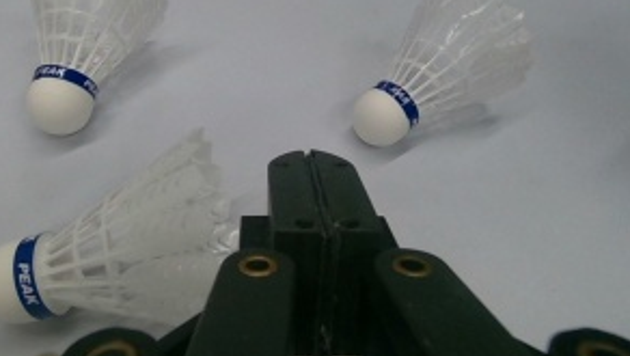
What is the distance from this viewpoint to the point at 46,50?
179 mm

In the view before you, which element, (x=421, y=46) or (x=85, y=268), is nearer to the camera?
(x=85, y=268)

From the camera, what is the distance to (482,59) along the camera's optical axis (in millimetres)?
211

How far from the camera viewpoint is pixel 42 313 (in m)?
0.130

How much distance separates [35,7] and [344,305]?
0.194 meters

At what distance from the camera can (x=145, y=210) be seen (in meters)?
0.131

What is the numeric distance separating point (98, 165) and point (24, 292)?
0.228 ft

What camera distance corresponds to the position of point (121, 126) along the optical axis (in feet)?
0.651

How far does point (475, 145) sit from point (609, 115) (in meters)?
0.087

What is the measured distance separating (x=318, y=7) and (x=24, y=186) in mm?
194

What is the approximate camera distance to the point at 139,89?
0.214 metres

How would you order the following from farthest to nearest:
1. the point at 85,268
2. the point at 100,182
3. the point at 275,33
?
the point at 275,33
the point at 100,182
the point at 85,268

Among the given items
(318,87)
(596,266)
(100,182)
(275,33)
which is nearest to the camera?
(100,182)

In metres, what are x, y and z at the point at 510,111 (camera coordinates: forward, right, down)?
(0.255, 0.100, -0.035)

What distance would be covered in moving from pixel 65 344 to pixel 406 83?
6.52 inches

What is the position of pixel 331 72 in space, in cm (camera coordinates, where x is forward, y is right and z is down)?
(24.7, 0.8, -5.6)

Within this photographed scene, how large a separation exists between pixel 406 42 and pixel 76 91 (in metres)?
0.147

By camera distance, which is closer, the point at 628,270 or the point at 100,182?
the point at 100,182

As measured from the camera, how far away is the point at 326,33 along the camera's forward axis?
269mm

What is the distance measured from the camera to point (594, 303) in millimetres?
191

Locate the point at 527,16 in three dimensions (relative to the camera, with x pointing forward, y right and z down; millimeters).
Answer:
(319, 137, -106)

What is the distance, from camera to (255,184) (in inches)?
7.61

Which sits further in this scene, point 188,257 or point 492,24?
point 492,24
